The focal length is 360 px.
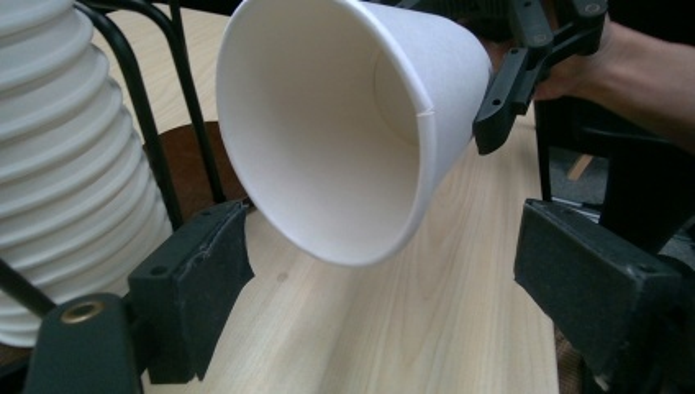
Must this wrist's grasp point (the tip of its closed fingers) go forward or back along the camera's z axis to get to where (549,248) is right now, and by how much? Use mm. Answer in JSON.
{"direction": "back", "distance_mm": 41}

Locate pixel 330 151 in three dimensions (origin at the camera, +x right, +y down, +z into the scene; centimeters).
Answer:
(-0.8, -2.0, 15.4)

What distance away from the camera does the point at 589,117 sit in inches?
13.51

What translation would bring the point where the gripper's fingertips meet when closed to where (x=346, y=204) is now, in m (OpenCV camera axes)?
(-0.010, -0.005, 0.027)

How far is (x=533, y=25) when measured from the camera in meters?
0.15

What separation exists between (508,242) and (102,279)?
233mm

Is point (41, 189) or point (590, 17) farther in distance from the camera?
point (590, 17)

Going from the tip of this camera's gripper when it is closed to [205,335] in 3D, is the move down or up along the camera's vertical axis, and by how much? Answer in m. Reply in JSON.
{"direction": "down", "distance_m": 0.020}

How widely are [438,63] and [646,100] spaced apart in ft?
0.71

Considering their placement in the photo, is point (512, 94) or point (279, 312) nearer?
point (512, 94)

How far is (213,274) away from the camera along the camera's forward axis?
0.07 m

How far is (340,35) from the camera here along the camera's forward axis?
5.31 inches

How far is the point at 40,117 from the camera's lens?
10.6 cm

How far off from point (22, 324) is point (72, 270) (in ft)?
0.12

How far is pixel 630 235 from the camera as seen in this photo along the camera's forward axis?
16.04 inches

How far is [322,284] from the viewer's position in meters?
0.21

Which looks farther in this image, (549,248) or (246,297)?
(246,297)

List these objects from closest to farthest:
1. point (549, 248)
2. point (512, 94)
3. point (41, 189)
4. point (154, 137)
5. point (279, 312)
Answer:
1. point (549, 248)
2. point (41, 189)
3. point (512, 94)
4. point (154, 137)
5. point (279, 312)

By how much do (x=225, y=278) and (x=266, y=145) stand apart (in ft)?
0.23

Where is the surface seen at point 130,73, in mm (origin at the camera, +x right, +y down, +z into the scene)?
(-86, -49, 140)

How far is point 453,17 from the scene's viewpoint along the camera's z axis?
189 mm

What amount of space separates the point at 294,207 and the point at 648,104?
24.5cm

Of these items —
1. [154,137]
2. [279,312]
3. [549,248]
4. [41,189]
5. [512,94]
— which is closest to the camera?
[549,248]

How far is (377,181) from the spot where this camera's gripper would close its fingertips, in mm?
39

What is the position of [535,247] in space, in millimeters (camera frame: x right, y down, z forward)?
(41, 11, 78)

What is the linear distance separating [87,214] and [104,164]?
0.76 inches

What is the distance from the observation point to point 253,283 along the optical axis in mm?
203
